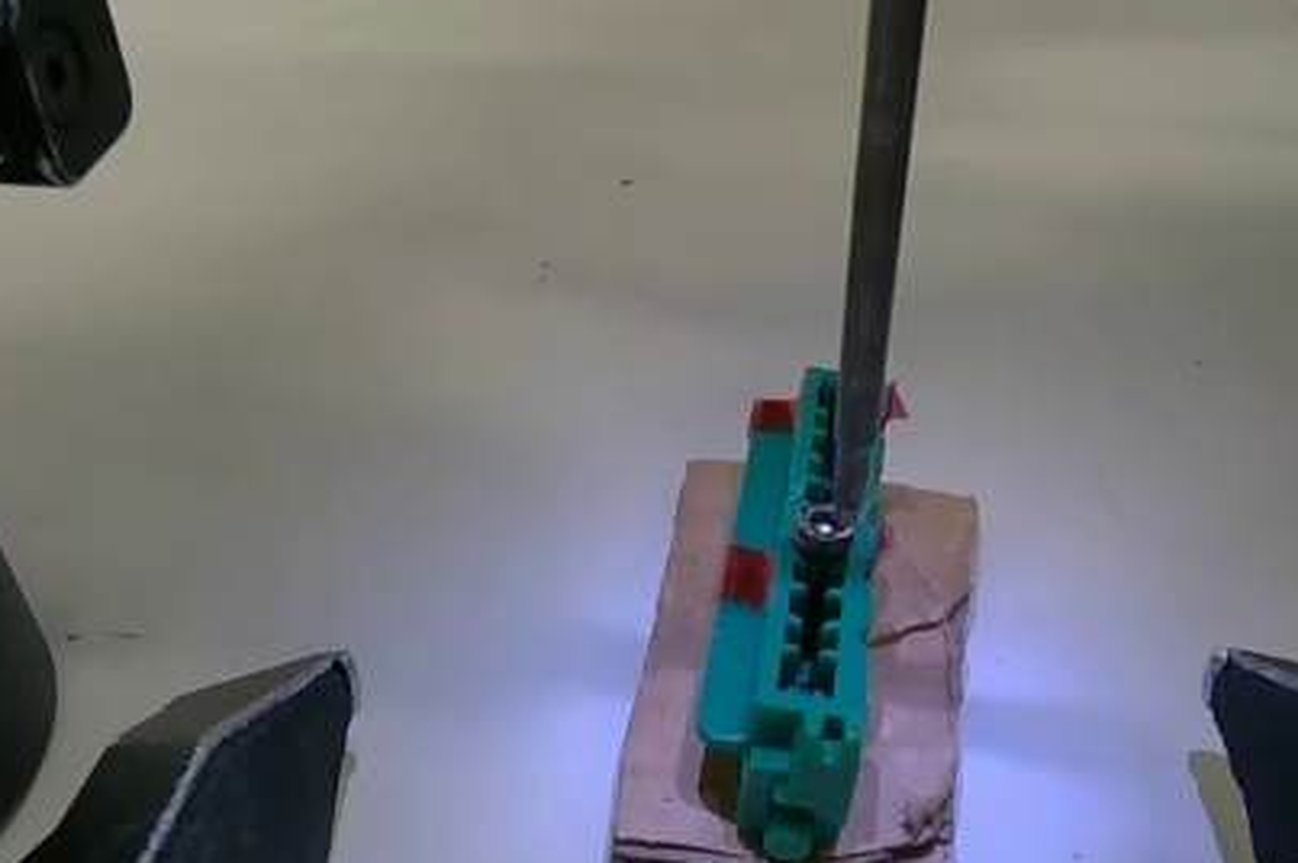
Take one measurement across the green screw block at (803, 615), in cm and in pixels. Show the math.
Actual size ≈ 1.2 cm
Edge pixels: (718, 605), (871, 624)
Size in the image = √((871 - 718)² + (624 - 605)²) = 154 px
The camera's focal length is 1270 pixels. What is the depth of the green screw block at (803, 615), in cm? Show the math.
Depth = focal length × actual size / size in the image = 1270 × 1.2 / 154 = 9.9 cm
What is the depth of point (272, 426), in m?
0.139
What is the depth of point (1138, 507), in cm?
13.0
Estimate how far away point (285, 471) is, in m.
0.134
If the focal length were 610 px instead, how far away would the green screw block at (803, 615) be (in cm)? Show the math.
Depth = focal length × actual size / size in the image = 610 × 1.2 / 154 = 4.8 cm
